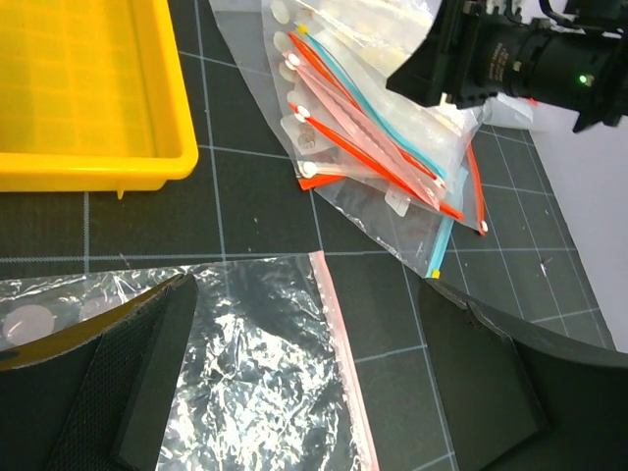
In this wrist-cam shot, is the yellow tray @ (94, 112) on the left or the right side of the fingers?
left
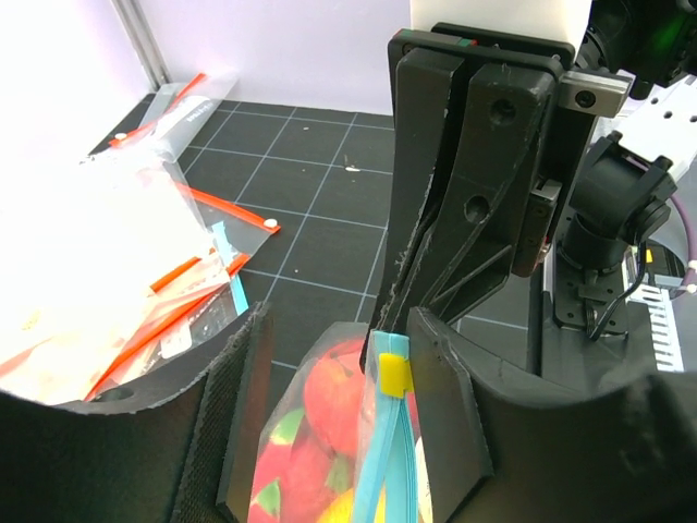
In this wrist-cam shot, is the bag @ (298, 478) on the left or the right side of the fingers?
left
